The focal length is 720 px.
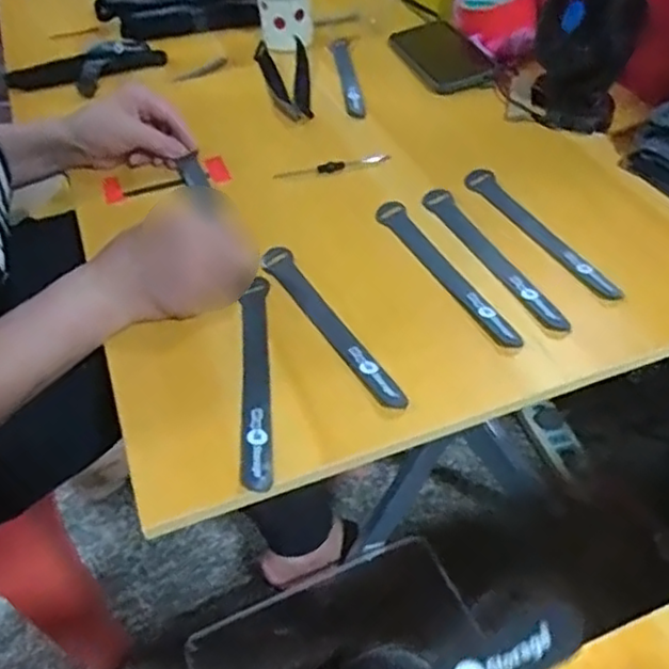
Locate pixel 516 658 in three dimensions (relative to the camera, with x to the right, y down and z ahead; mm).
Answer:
(63, 112, 250)

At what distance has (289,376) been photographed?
1.716 feet

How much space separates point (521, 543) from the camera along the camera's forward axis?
42.61 inches

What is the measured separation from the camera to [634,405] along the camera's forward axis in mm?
1118

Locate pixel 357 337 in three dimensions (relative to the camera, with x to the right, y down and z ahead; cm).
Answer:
(1.8, 0.2, 55.1)

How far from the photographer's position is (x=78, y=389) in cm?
65.9

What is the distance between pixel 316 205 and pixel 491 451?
0.596m

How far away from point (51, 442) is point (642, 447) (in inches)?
33.58

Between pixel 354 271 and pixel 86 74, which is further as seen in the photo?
pixel 86 74

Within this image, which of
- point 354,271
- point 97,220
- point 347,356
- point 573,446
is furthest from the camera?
point 573,446

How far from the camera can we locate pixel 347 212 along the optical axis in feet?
2.246

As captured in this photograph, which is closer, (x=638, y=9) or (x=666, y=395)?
(x=638, y=9)

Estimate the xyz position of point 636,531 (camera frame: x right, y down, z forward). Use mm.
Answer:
(438, 286, 1046)

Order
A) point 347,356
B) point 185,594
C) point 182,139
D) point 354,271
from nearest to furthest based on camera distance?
point 347,356, point 354,271, point 182,139, point 185,594

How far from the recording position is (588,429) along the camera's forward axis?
3.762 ft

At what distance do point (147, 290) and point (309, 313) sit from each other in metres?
0.128

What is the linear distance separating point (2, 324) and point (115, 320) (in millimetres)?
84

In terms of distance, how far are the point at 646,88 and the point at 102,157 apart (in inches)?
26.61

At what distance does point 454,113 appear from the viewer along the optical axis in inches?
33.01

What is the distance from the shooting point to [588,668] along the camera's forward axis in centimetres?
39.8

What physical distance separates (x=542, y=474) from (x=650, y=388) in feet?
0.692

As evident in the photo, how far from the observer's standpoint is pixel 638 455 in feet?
3.611

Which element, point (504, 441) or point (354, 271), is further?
point (504, 441)
